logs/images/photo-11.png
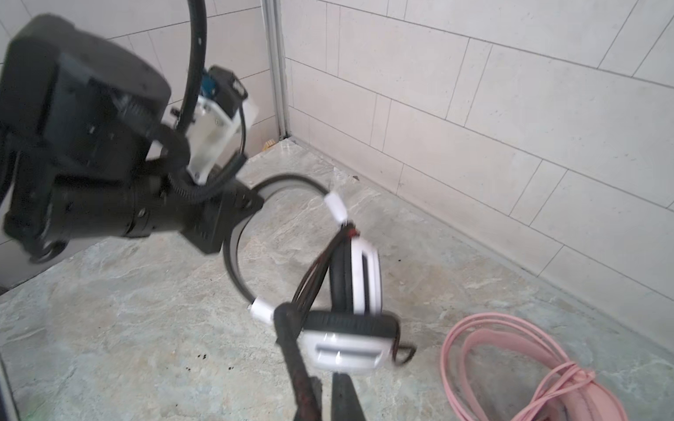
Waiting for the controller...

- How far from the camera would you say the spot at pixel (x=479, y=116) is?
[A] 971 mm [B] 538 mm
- [B]
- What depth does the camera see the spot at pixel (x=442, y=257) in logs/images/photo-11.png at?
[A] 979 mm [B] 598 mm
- [B]
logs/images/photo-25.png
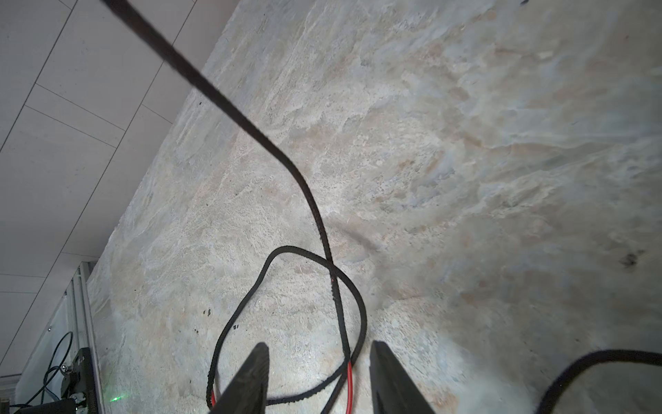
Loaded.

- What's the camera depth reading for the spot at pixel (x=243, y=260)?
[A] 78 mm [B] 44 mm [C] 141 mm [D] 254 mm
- [D]
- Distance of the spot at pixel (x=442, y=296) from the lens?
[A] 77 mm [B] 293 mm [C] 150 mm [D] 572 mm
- [C]
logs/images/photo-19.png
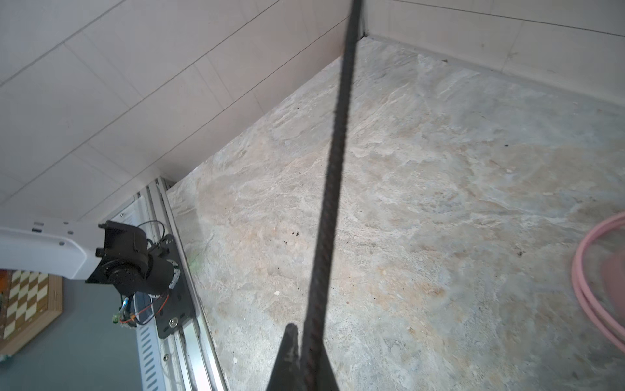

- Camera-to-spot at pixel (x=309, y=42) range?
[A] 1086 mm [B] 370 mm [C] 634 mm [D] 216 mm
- [C]
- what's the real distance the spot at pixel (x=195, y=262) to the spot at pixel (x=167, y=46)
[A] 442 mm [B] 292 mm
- [A]
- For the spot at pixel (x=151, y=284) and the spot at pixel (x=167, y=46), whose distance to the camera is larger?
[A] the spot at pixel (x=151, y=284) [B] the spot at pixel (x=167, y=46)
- [B]
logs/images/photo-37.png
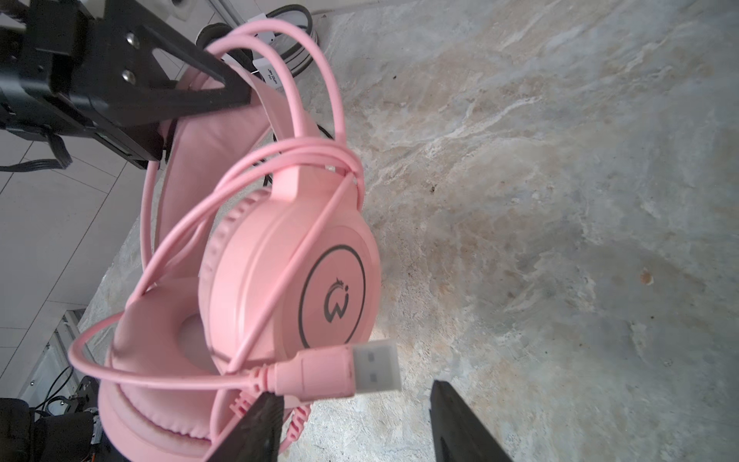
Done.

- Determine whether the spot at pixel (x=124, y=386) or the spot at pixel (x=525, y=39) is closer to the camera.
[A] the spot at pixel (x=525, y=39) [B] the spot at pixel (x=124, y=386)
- [B]
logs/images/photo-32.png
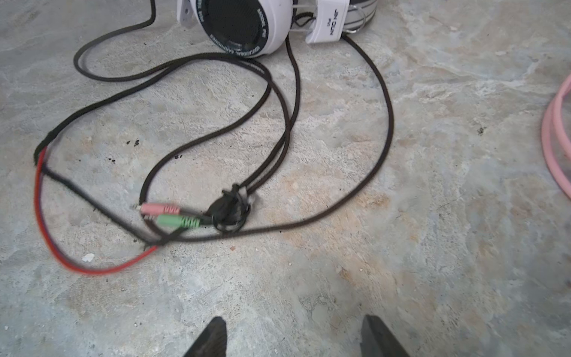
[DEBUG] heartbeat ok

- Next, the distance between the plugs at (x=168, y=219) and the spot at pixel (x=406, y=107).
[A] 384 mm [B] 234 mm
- [B]
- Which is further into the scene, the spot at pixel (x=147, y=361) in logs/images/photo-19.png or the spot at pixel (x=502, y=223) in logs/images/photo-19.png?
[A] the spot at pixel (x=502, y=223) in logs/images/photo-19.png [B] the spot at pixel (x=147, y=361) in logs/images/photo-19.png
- [B]
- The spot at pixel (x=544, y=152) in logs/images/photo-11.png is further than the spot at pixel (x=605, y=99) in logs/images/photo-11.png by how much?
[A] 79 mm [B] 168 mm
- [A]
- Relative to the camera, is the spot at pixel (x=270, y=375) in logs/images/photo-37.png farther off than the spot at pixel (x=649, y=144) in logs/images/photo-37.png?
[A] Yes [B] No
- [B]
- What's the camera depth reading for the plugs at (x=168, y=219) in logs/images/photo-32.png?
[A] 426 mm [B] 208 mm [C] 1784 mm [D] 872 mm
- [B]
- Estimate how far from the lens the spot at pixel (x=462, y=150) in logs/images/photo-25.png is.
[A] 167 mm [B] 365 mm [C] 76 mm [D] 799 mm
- [A]
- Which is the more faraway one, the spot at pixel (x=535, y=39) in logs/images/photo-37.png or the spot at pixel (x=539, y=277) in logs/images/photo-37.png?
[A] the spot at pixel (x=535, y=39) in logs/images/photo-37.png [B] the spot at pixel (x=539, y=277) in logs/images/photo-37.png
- [A]
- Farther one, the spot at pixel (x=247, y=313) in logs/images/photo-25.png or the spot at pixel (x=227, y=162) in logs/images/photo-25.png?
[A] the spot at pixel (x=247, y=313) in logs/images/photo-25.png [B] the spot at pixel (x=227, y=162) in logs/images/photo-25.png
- [B]
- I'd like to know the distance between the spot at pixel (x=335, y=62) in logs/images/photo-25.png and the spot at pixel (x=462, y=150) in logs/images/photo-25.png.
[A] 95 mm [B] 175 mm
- [B]
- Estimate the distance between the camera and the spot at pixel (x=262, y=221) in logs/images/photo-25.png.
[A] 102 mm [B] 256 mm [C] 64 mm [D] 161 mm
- [B]
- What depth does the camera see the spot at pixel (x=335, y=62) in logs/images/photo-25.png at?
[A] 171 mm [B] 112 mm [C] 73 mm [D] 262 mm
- [D]
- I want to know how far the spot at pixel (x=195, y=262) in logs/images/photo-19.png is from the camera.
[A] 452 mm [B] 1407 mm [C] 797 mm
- [A]
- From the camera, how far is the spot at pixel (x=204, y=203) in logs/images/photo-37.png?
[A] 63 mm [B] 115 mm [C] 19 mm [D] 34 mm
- [B]
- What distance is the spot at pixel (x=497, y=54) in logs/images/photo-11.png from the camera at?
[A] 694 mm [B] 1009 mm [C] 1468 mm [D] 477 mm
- [D]
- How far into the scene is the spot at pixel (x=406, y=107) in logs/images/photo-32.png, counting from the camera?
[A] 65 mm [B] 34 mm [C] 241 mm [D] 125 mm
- [C]
